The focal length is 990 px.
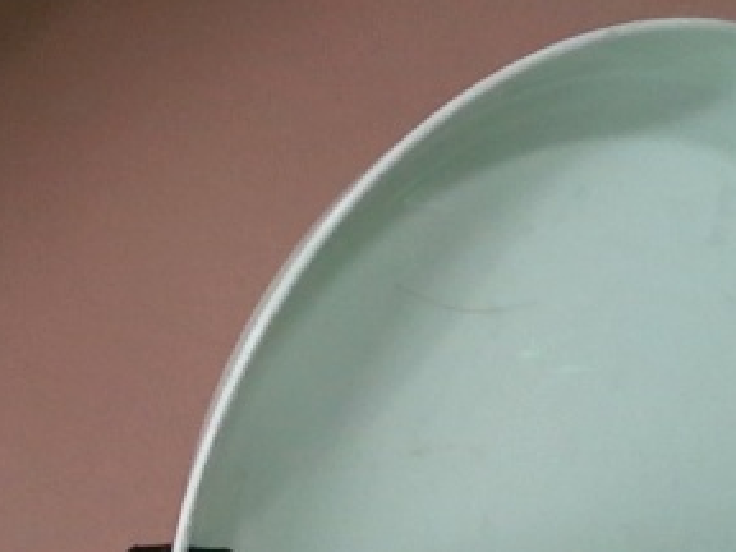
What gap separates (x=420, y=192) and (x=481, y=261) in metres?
0.02

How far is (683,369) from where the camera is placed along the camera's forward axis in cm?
17.9

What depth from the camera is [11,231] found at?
385 millimetres

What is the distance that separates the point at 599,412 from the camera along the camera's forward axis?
174 mm

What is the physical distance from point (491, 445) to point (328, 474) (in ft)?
0.09

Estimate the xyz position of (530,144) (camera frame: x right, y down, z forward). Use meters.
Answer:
(0.025, -0.021, 0.159)

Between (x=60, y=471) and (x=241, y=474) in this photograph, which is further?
(x=60, y=471)

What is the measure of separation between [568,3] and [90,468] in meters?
0.23

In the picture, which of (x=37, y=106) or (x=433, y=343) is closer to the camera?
(x=433, y=343)

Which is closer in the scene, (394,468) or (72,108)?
(394,468)

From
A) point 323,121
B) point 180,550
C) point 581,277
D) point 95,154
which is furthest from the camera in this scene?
point 95,154

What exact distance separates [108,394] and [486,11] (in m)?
0.19

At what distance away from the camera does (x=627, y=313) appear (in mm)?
173

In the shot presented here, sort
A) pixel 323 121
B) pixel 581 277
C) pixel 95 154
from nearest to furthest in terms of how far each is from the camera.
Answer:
1. pixel 581 277
2. pixel 323 121
3. pixel 95 154

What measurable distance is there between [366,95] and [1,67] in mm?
166

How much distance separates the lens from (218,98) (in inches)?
14.11

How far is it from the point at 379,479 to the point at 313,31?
222 millimetres

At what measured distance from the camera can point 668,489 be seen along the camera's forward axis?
181 mm

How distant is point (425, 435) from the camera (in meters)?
0.16

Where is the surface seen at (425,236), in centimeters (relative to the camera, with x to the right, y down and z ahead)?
(0.8, -0.6, 15.6)

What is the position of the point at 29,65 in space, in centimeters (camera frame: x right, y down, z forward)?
(-14.0, -8.7, 39.2)

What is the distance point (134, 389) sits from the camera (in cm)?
35.7

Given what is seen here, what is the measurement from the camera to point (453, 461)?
166mm
